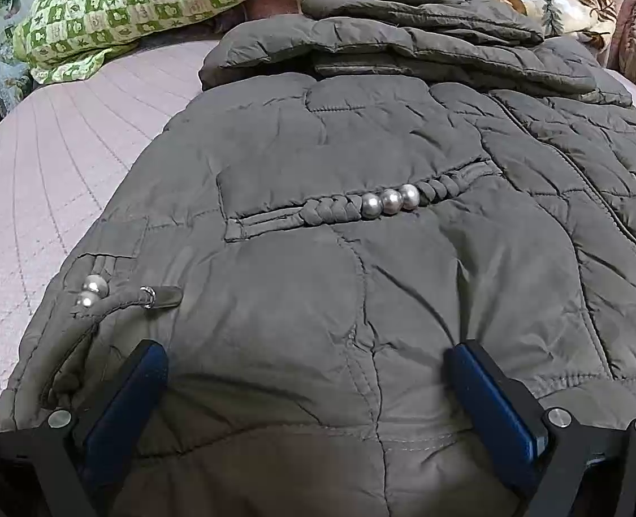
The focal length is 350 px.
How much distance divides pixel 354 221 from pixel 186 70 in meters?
0.414

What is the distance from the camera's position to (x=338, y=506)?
0.240 feet

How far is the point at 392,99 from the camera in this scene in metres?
0.220

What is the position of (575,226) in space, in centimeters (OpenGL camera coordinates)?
(11.5, 1.3, -12.3)

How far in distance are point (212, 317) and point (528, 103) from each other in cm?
29.1

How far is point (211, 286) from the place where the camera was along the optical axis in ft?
0.392

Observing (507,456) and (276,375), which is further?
(276,375)

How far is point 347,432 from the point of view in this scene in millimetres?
88

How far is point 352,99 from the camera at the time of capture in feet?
0.713

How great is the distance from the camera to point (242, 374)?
99 millimetres

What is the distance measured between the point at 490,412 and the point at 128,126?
0.356 metres

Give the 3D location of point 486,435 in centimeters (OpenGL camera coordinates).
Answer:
(4.4, -4.7, -7.5)

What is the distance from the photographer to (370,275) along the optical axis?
0.120 metres

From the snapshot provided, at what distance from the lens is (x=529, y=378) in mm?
83

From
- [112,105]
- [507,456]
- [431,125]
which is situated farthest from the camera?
[112,105]

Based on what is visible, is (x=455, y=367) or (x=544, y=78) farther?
(x=544, y=78)

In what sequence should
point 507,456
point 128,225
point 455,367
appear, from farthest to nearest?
point 128,225 → point 455,367 → point 507,456

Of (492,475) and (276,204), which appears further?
(276,204)

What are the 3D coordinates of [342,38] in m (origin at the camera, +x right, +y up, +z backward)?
(0.021, 0.178, -0.243)

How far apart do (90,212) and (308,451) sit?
201 millimetres

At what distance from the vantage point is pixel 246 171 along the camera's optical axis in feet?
0.537

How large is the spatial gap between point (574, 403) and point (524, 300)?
0.128 ft
